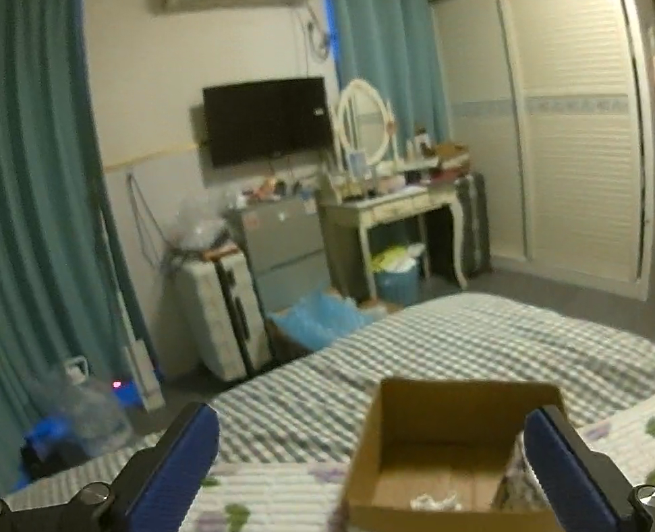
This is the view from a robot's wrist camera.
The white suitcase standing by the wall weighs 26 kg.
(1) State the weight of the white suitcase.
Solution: 26 kg
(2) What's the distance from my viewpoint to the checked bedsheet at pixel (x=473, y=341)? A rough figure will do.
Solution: ~69 cm.
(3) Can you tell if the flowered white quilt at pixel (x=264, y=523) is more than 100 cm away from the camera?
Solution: No.
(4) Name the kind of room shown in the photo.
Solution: A bedroom.
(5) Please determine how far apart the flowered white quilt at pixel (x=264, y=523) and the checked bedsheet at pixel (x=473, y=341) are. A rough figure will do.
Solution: ~47 cm.
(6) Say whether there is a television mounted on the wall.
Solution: Yes, a black television is mounted on the wall.
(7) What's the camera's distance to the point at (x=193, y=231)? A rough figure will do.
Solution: ~181 cm.
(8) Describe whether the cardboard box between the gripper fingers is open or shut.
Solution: The cardboard box is open.
